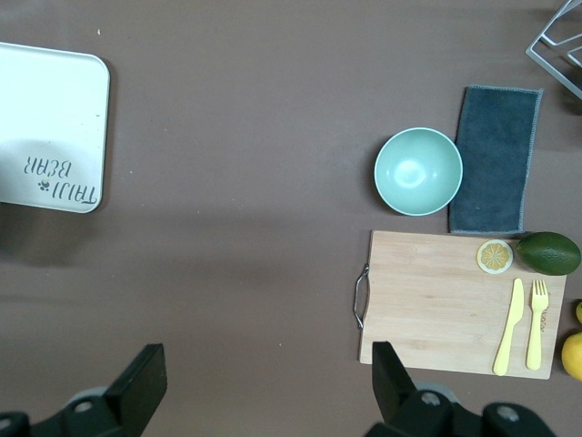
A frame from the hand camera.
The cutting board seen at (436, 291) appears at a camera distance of 595 mm.
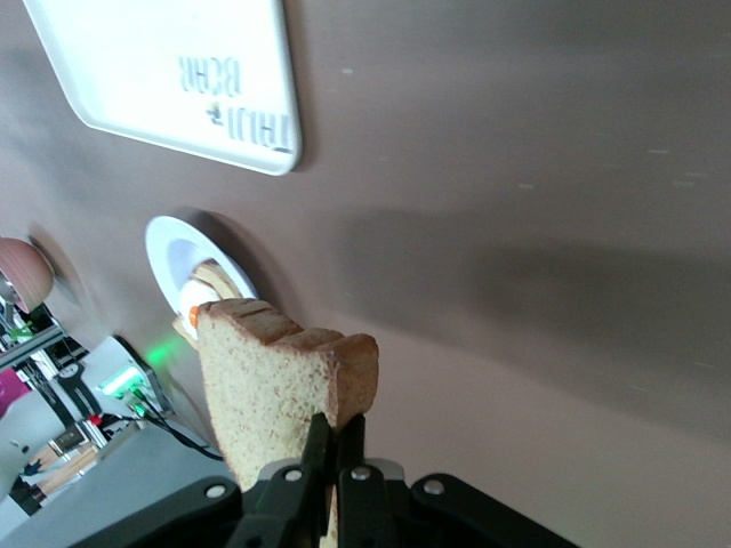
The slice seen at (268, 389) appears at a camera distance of 179 mm.
